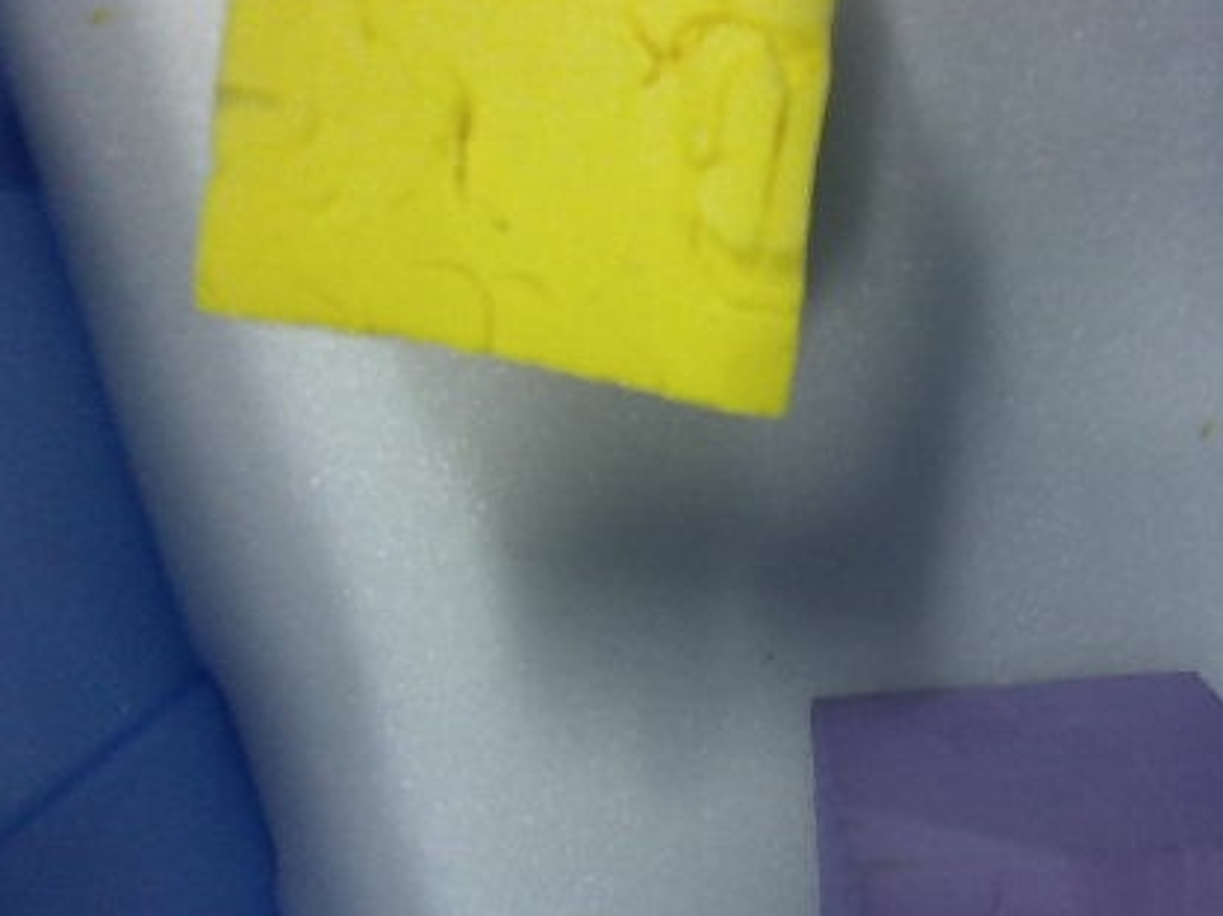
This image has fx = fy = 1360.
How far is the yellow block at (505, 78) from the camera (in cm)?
12.9
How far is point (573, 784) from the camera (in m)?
0.208
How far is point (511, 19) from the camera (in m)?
0.130
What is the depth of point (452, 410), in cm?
19.6
